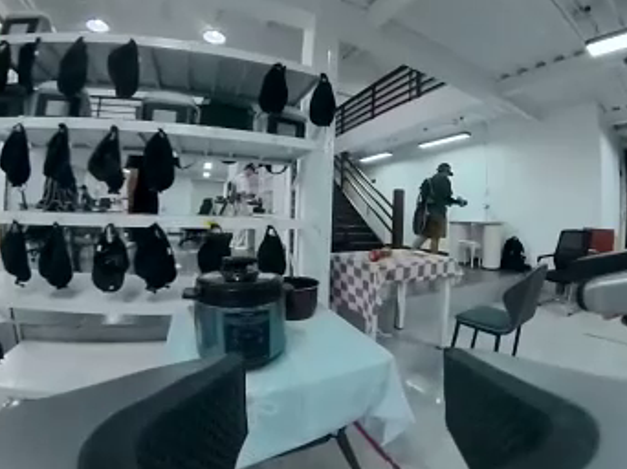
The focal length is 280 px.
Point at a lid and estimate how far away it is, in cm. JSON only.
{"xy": [239, 288], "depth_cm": 63.9}
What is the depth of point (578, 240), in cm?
299.1
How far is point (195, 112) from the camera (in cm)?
131.7
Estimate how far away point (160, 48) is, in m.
1.069
